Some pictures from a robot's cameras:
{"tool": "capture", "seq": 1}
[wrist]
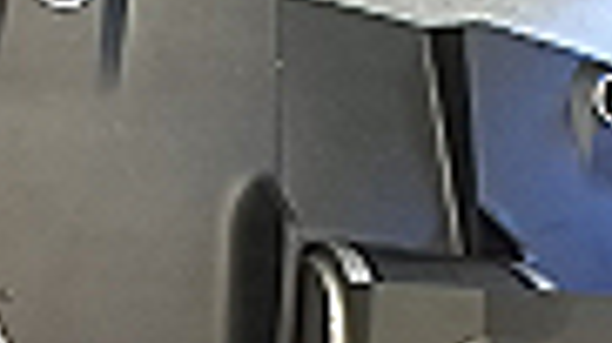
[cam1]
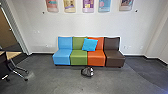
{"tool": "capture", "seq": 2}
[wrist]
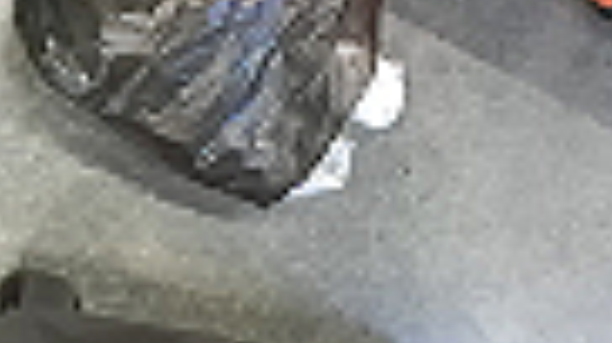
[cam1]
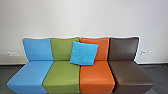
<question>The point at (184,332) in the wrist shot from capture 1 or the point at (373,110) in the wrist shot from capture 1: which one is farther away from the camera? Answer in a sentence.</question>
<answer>Between the point at (184,332) in the wrist shot from capture 1 and the point at (373,110) in the wrist shot from capture 1, the more distant from the lens is the point at (373,110) in the wrist shot from capture 1.</answer>
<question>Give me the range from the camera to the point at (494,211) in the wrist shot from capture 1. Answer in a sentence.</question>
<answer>The range from the camera to the point at (494,211) in the wrist shot from capture 1 is 560 mm.</answer>
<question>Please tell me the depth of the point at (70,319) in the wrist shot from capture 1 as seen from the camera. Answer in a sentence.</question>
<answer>From the look of it, the point at (70,319) in the wrist shot from capture 1 is 379 mm from the camera.</answer>
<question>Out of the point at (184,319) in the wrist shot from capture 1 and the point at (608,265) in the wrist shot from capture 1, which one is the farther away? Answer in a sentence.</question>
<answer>Of the point at (184,319) in the wrist shot from capture 1 and the point at (608,265) in the wrist shot from capture 1, the camera is farther from the point at (608,265) in the wrist shot from capture 1.</answer>
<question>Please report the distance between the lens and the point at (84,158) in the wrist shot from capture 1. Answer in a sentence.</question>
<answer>Relative to the camera, the point at (84,158) in the wrist shot from capture 1 sits at a depth of 414 mm.</answer>
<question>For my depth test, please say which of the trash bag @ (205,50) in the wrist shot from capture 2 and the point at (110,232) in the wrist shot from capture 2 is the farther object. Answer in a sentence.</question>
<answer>Comparing how far the trash bag @ (205,50) in the wrist shot from capture 2 and the point at (110,232) in the wrist shot from capture 2 are from the camera, the farther is the point at (110,232) in the wrist shot from capture 2.</answer>
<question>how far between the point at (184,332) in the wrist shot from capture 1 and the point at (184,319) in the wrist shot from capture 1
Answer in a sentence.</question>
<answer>The point at (184,332) in the wrist shot from capture 1 and the point at (184,319) in the wrist shot from capture 1 sit about 9 mm from each other.</answer>
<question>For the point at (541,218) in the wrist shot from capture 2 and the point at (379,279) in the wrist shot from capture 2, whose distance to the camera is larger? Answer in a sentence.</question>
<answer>Of the pair the point at (541,218) in the wrist shot from capture 2 and the point at (379,279) in the wrist shot from capture 2, the one farther out is the point at (541,218) in the wrist shot from capture 2.</answer>
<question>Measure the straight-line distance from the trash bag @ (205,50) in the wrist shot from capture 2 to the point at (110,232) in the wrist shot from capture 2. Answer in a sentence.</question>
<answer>The estimated distance from the point at (110,232) in the wrist shot from capture 2 to the trash bag @ (205,50) in the wrist shot from capture 2 is 266 mm.</answer>
